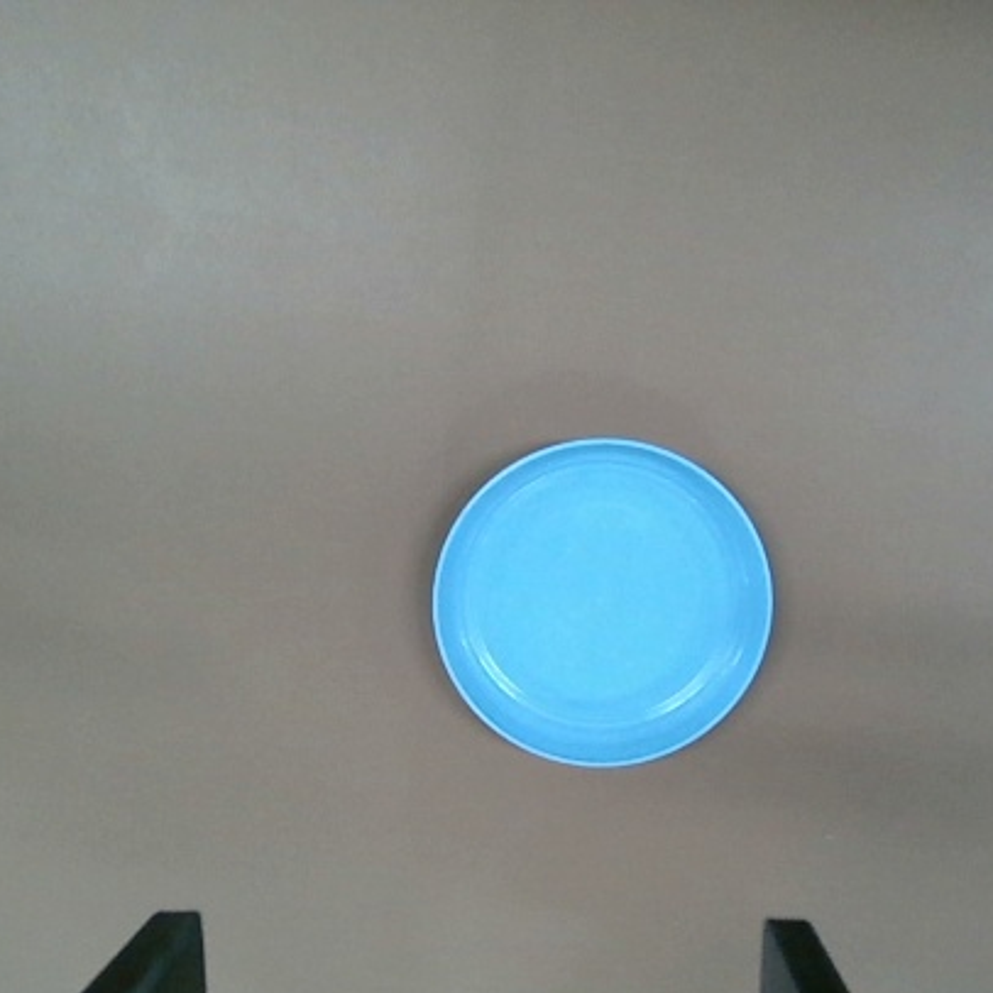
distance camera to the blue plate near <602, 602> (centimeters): 56.6
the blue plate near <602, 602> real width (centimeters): 20.1
